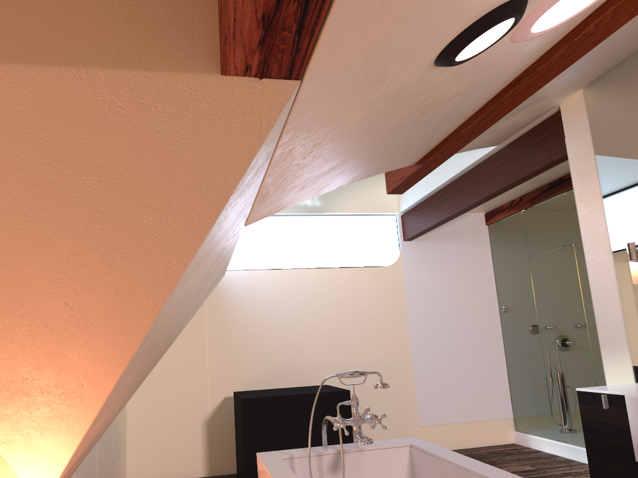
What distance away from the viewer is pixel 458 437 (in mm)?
5744

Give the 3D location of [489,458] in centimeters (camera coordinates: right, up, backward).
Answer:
(161, -187, -523)

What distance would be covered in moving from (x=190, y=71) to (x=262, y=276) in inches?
188

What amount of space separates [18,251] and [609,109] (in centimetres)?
300

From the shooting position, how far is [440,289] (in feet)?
19.6

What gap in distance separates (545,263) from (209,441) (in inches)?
142

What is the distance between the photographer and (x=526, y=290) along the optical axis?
556 centimetres

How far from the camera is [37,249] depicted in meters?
1.08

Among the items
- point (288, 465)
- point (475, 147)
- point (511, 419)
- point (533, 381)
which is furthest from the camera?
point (511, 419)

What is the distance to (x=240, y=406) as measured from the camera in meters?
4.27

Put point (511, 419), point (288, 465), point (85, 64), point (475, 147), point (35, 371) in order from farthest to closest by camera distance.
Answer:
1. point (511, 419)
2. point (475, 147)
3. point (288, 465)
4. point (35, 371)
5. point (85, 64)

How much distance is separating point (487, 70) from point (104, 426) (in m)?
2.09

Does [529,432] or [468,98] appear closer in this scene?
[468,98]

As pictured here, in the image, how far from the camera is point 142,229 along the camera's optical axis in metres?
1.08

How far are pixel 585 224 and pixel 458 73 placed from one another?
2.04m

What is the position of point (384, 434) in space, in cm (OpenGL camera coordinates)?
(66, -176, -558)

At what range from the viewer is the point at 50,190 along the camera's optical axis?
3.19ft

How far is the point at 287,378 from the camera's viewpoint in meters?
5.45

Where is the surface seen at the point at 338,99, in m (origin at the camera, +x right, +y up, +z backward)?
(0.04, 0.33, -1.12)

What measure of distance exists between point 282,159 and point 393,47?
1.30 ft

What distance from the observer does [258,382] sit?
539cm

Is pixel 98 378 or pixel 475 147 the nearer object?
pixel 98 378

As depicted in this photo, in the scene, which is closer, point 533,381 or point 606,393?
point 606,393
